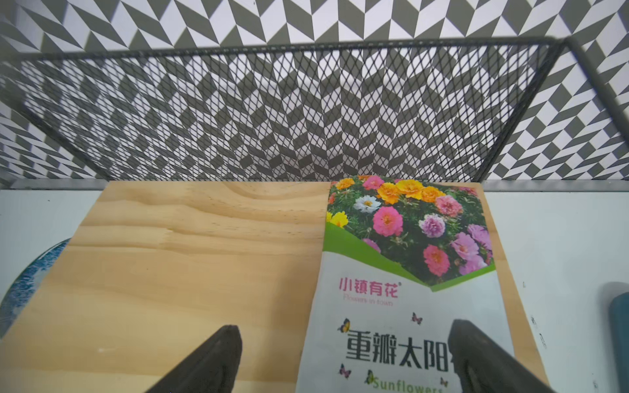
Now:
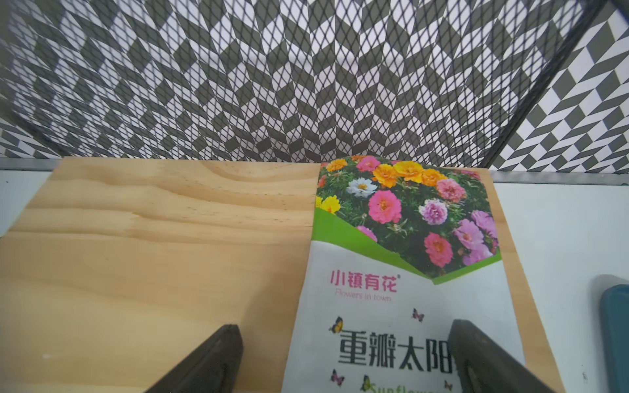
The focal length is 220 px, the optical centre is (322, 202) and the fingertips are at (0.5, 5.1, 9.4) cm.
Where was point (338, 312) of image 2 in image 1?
[346, 314]
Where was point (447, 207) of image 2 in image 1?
[444, 222]
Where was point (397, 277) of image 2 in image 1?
[398, 284]
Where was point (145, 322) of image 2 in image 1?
[178, 321]
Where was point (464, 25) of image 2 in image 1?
[460, 49]
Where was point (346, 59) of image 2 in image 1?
[347, 81]
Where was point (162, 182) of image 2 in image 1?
[190, 201]
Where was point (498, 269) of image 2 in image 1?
[492, 278]
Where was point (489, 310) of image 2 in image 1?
[484, 315]
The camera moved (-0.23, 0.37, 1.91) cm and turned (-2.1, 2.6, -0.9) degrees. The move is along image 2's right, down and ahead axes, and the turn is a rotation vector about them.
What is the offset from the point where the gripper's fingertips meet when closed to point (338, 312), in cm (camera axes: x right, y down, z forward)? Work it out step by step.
In image 1: (346, 314)
Lens distortion: small
Corrected for the turn = (346, 314) rotated by (2.1, -2.6, 0.9) degrees = (334, 304)
Parallax in y = 304 − 312 = -8 px, too small to triangulate
Estimated depth ≈ 10.3 cm
Right of the camera ≈ 0.7 cm
Down from the camera ≈ 4.8 cm
From the fingertips = (right, down, depth) − fingertips = (0.7, 4.8, 10.3) − (0.5, 5.1, 9.4) = (0.2, -0.3, 0.9) cm
Would closing now pinch that exact spot? maybe
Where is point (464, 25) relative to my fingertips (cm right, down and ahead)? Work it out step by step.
In image 1: (460, 49)
Lens distortion: small
Corrected for the turn = (460, 49) rotated by (2.1, -2.6, 0.9) degrees = (452, 43)
Parallax in y = 43 − 25 = 18 px
Pixels from centre = 43 − 202 = -159 px
Depth = (focal length × move down − pixels from centre × move ahead) ÷ parallax = (220 × 0.37 − (-159) × 1.91) ÷ 18 = (81.4 − (-303.69)) ÷ 18 = 385.09 ÷ 18 = 21.4 cm
Right of the camera ≈ 13.7 cm
Down from the camera ≈ -16.1 cm
From the fingertips = (right, down, depth) − fingertips = (13.7, -16.1, 21.4) − (0.5, 5.1, 9.4) = (13.2, -21.2, 12.0) cm
Would closing now pinch that exact spot? no
